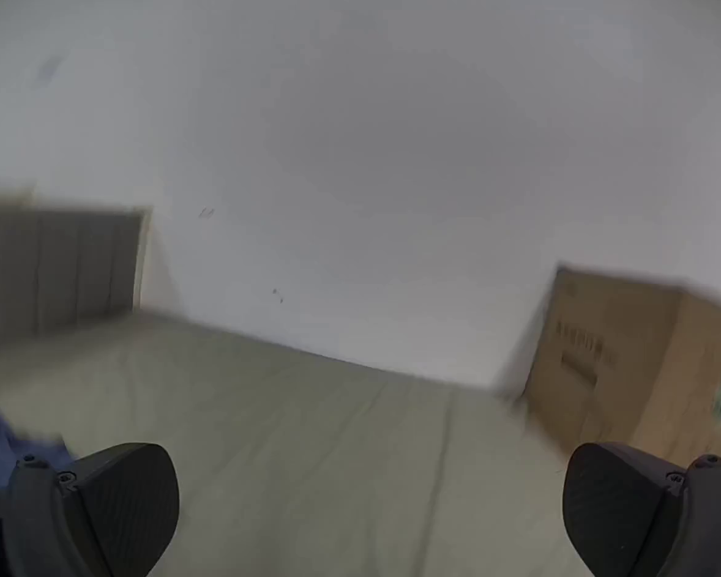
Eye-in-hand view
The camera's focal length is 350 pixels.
Input: depth of the spot at pixel x=645, y=110
[metres] Digits only.
Output: 0.937
Input: Kindly provide the distance between the spot at pixel x=645, y=110 and the spot at pixel x=184, y=155. [metres] Digits only.
Output: 1.790
Input: Which one is closer to the lens, the spot at pixel x=218, y=416 or the spot at pixel x=552, y=98, in this image?
Output: spot at pixel x=218, y=416
Input: Tell me the distance from the camera to the spot at pixel x=128, y=59. [metres] Digits only.
Output: 1.073
